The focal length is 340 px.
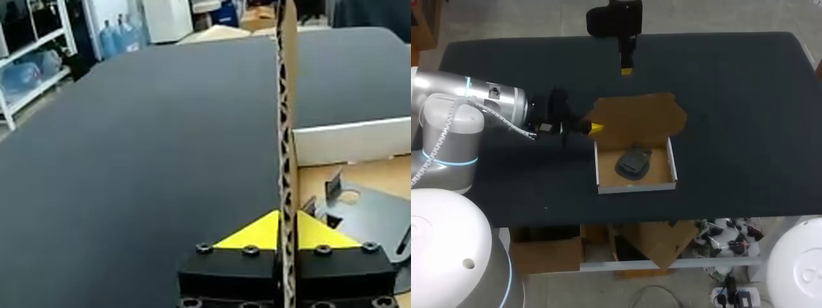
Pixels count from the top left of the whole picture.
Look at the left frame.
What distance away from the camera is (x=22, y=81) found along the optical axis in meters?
2.880

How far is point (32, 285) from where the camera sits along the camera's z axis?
0.779ft

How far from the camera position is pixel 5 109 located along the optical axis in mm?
2659

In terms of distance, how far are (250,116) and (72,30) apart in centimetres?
383.6

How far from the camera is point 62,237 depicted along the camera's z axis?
282 millimetres

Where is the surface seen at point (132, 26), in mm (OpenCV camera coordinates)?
(-938, -1476, 3749)

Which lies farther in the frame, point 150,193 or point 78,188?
point 78,188

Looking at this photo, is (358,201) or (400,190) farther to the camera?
(400,190)

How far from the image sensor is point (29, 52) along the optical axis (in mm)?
3026

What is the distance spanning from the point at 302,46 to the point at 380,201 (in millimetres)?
450

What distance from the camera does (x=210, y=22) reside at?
3994 mm

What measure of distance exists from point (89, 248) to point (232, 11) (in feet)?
13.628

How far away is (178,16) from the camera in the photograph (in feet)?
12.507

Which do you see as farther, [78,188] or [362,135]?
[78,188]

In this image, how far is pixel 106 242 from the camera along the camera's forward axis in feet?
0.879

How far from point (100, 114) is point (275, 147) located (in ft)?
0.977

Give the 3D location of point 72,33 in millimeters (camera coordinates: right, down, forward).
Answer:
(-1609, -1280, 3482)
